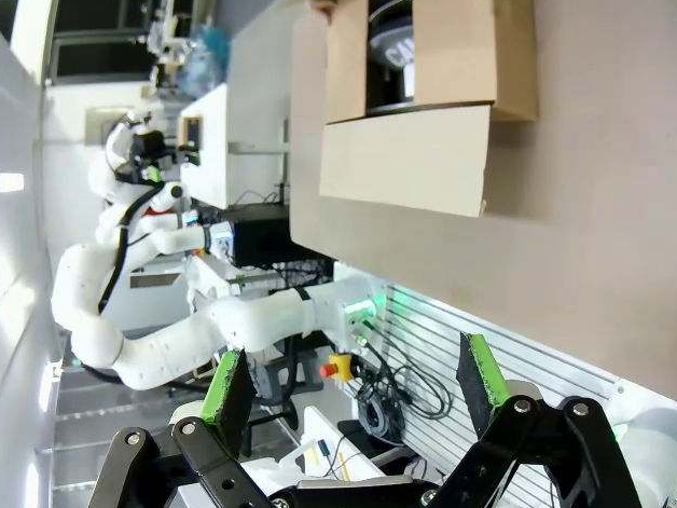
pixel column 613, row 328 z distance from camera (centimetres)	36.1
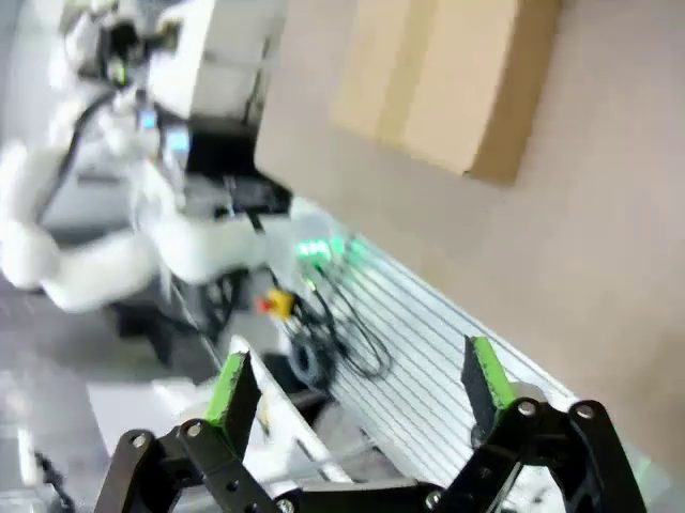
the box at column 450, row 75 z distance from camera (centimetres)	36.6
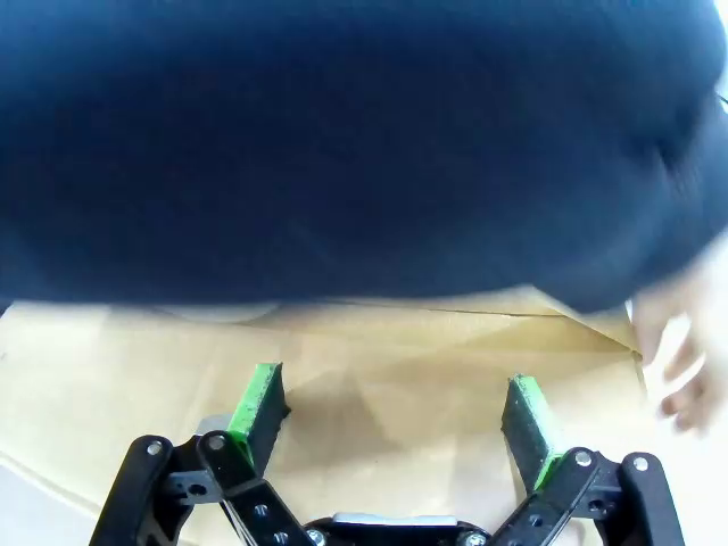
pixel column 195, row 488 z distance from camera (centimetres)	9.5
